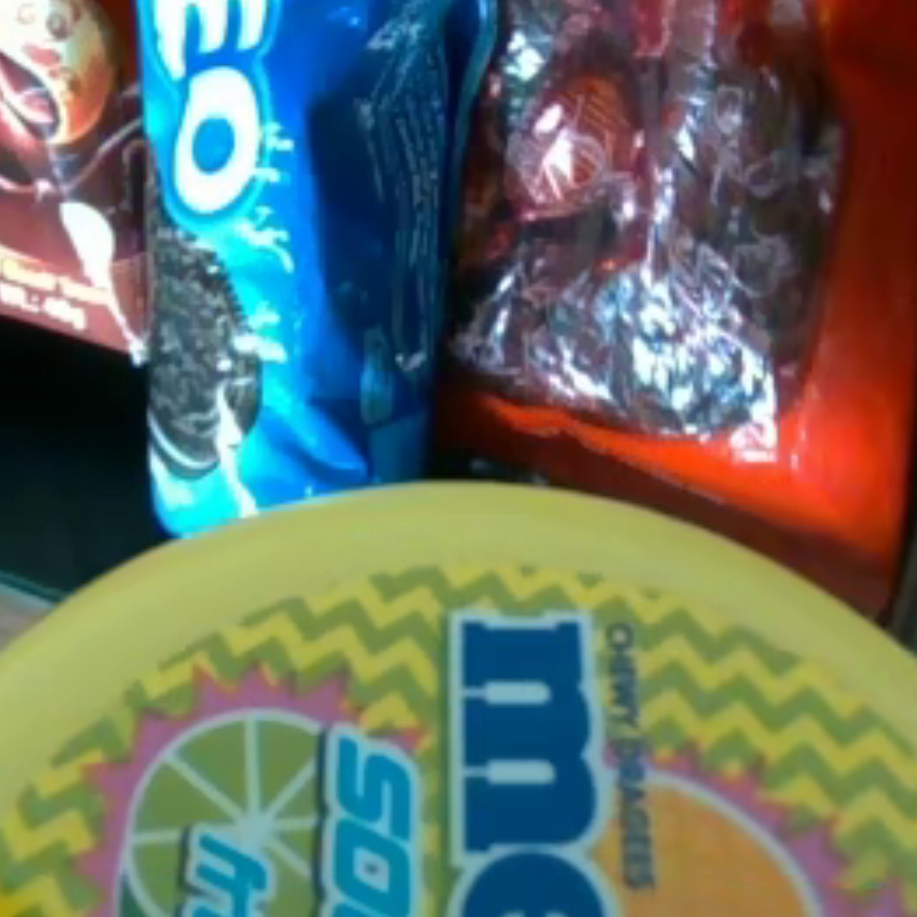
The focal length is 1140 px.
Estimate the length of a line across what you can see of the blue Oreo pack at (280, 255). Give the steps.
Real size ≈ 4.3 cm
Edge pixels: (152, 255), (449, 255)
Size in pixels = 449 − 152 = 297 px
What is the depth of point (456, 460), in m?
0.191
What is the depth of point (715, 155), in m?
0.146
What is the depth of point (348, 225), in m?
0.144
